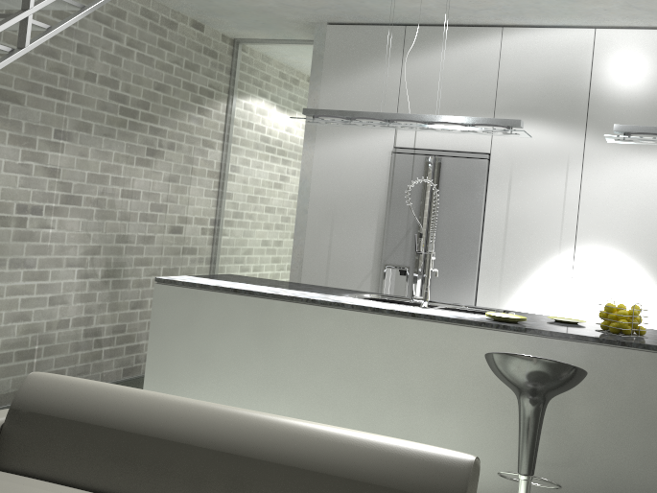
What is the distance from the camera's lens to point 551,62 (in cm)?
608

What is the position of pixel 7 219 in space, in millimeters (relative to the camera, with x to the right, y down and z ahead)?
(-2030, -176, 5469)

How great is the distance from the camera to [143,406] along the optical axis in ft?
10.4

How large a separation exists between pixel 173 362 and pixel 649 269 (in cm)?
326

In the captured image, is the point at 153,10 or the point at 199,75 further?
the point at 199,75

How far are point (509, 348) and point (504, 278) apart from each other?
6.43 ft

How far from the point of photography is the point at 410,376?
4.50 meters

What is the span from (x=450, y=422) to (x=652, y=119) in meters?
2.80

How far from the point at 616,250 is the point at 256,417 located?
3709 millimetres

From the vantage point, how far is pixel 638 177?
19.2 feet

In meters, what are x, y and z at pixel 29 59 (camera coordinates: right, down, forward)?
(-1.91, -1.20, 5.47)

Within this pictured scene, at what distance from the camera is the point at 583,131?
5.99 meters

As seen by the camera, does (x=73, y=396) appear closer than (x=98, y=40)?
Yes

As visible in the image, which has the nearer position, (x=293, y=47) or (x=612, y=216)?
(x=612, y=216)

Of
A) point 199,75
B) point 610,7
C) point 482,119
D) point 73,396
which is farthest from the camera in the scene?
point 199,75

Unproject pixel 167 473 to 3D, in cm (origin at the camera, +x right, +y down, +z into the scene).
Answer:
(-56, 78, 302)

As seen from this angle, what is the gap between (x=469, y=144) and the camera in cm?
631

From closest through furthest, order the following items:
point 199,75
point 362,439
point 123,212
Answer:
1. point 362,439
2. point 123,212
3. point 199,75

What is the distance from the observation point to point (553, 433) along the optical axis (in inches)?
166

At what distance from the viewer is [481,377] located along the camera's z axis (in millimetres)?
4358

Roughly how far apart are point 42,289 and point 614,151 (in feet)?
13.3

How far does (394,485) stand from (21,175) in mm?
3746

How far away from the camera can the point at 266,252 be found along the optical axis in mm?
7664
